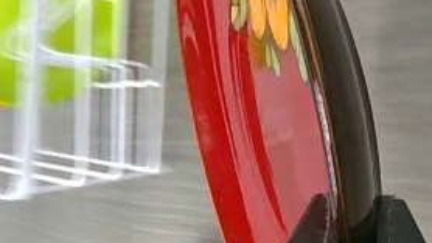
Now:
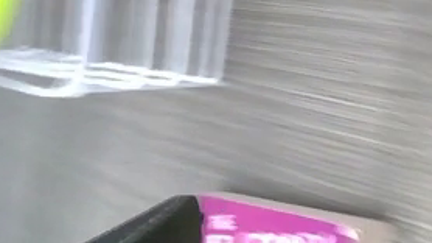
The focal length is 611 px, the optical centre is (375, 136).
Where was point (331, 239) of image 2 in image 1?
out of view
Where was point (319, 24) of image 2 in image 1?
hidden
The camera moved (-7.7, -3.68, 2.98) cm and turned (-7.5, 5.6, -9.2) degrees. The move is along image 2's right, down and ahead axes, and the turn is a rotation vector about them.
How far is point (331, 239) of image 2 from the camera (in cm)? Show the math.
In image 1: out of view, so can't triangulate
Depth by eye ≈ 30.1 cm
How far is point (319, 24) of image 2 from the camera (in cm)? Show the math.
In image 1: hidden, so can't triangulate
Depth by eye ≈ 34.7 cm
